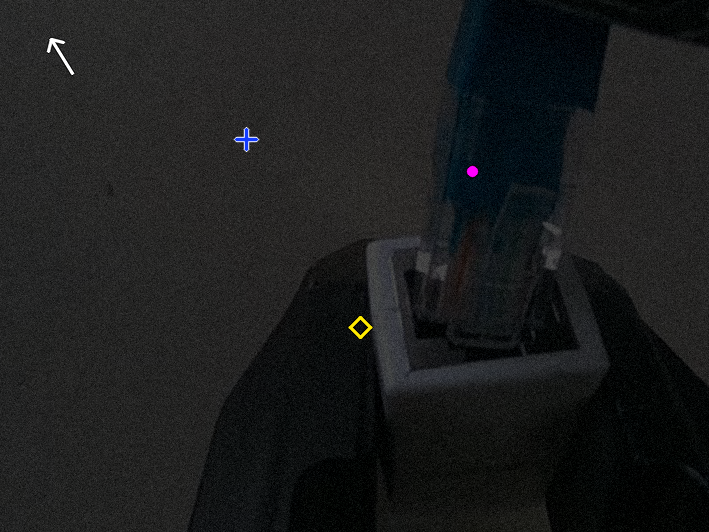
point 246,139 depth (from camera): 10.6 centimetres
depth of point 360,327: 7.2 centimetres
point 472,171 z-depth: 6.0 centimetres
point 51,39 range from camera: 10.4 centimetres
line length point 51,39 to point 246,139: 3.2 centimetres
